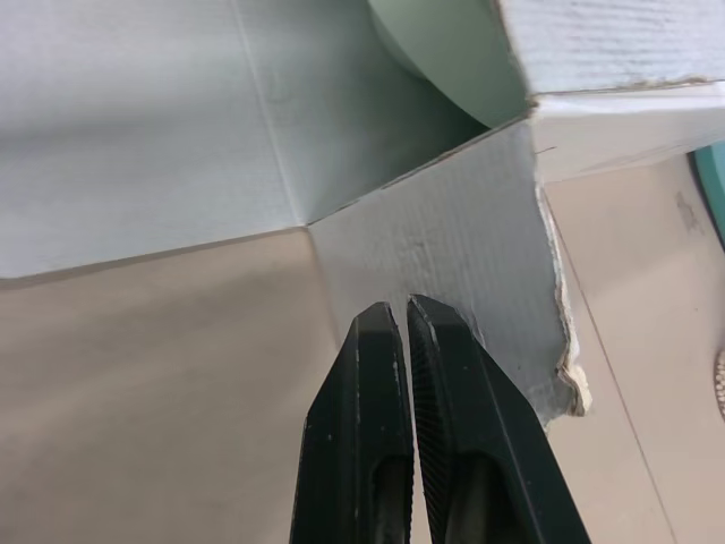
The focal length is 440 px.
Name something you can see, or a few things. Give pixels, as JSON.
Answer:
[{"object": "fan", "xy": [436, 51]}]

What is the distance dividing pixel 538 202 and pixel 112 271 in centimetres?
9.7

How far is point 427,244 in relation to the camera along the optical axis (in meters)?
0.10

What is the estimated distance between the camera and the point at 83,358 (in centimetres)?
10.2

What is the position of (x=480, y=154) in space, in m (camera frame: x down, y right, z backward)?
(-0.022, 0.022, -0.083)

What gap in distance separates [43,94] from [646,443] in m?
0.28

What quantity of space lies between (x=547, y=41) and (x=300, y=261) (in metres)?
0.09

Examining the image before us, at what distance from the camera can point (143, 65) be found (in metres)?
0.12

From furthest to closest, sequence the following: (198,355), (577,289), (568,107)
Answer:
(577,289) > (198,355) > (568,107)

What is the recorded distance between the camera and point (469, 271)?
9.1cm

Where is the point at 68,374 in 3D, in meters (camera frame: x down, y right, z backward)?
(0.023, -0.067, -0.100)

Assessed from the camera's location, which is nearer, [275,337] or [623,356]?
[275,337]

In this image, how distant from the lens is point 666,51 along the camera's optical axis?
9.7cm

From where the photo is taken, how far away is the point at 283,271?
0.13m

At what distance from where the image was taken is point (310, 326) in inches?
5.26

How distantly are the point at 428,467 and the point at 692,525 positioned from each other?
0.25 metres

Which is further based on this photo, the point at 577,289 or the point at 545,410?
the point at 577,289

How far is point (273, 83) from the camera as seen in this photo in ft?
0.47
